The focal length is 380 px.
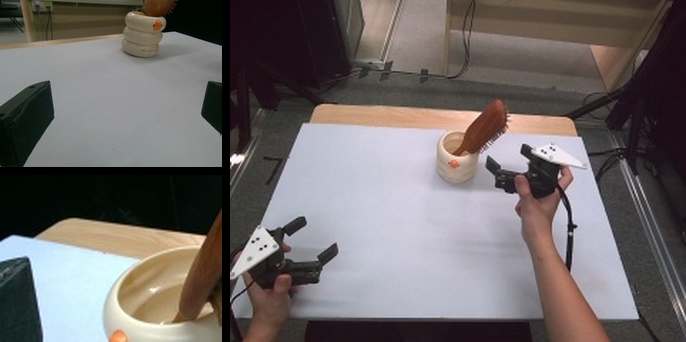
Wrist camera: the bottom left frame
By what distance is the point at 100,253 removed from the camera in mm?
507

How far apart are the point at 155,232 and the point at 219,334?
0.36m

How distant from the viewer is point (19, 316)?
88 mm

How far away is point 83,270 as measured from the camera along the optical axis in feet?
1.58

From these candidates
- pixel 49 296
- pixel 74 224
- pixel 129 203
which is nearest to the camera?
pixel 49 296

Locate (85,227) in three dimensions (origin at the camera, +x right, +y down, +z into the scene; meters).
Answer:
(-0.038, -0.050, 0.638)

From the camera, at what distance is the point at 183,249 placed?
10.19 inches

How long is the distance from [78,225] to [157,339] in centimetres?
46.9

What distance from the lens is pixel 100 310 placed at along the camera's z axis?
1.309ft

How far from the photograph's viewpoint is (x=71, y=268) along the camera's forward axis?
493 millimetres

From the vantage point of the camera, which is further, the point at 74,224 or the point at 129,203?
the point at 129,203

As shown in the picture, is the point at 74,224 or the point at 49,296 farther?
the point at 74,224

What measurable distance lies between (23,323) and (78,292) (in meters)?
0.35

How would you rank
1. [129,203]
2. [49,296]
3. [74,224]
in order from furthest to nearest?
[129,203]
[74,224]
[49,296]

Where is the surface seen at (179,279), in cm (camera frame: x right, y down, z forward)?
(4.9, 1.5, 26.0)

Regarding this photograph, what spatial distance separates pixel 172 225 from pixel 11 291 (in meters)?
1.44

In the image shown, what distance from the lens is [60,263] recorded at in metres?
0.51

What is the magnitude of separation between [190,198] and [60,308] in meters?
1.14

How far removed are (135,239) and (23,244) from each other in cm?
16.7

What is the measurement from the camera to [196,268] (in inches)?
6.56

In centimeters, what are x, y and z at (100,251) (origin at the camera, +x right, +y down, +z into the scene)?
(-1.2, -0.9, 54.4)

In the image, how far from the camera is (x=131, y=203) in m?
1.53
